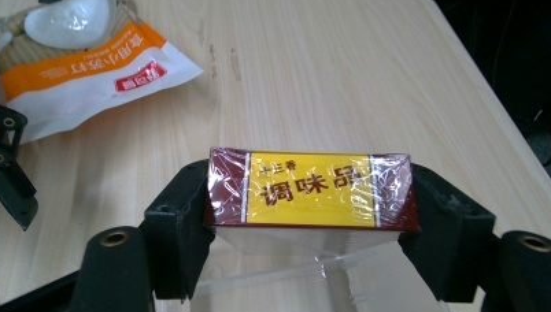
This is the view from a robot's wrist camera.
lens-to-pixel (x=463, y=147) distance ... 32.7 cm
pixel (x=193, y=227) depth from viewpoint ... 7.3 cm
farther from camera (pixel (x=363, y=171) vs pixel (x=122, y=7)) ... pixel (x=122, y=7)
